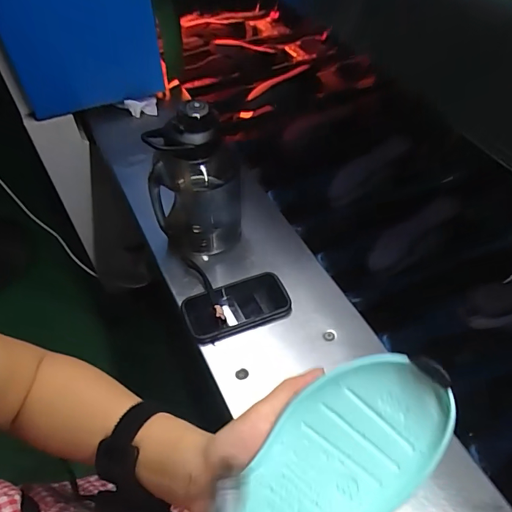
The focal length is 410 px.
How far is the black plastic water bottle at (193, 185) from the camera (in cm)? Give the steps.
Edge pixels: (188, 101), (207, 256)
Physical size ≈ 24.1 cm
Size in the image = √((207 - 188)² + (256 - 101)²) = 156 px
Distance = focal length × physical size / size in the image = 410 × 24.1 / 156 = 63.3 cm
